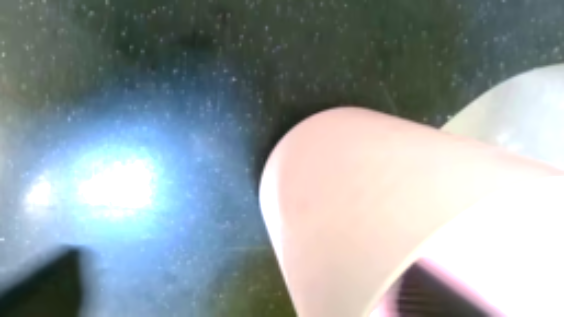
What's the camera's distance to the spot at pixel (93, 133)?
Approximately 13.5 cm
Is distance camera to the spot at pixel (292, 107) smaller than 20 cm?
Yep
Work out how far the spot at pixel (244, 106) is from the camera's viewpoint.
Approximately 15.3 cm
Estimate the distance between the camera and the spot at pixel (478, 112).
Approximately 19.3 cm
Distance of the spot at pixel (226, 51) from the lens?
Approximately 14.3 cm
